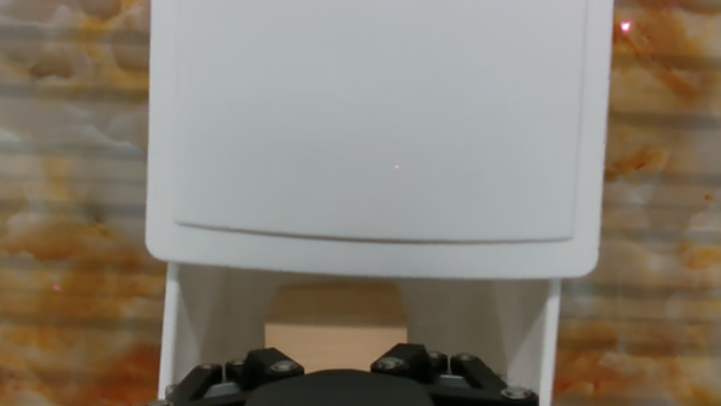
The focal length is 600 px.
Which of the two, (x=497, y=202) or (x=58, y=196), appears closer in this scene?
(x=497, y=202)

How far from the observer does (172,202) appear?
8.64 inches

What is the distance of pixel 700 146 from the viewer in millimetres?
430

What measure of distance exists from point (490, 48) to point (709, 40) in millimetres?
289

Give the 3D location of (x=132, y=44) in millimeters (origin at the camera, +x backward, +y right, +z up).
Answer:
(-414, -157, 109)

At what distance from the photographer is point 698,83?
16.83 inches

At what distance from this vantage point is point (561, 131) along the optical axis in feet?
0.732

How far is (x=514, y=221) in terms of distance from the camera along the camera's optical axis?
0.736ft

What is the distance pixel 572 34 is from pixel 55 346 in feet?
1.272

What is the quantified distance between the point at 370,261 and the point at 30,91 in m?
0.315

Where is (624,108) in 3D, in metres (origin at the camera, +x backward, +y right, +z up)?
(-0.427, 0.183, 0.065)

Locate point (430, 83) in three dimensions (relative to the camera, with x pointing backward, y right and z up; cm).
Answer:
(-22.0, 2.5, 4.3)

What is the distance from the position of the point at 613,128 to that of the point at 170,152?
1.063 feet

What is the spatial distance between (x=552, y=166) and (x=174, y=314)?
6.27 inches

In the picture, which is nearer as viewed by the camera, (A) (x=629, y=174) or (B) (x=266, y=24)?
(B) (x=266, y=24)

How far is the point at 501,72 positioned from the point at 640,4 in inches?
10.37

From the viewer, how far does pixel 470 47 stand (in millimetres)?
220

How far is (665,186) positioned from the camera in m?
0.430

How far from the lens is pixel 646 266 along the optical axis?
1.418 ft

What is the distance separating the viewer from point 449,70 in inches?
8.67

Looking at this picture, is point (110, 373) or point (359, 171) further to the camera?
point (110, 373)
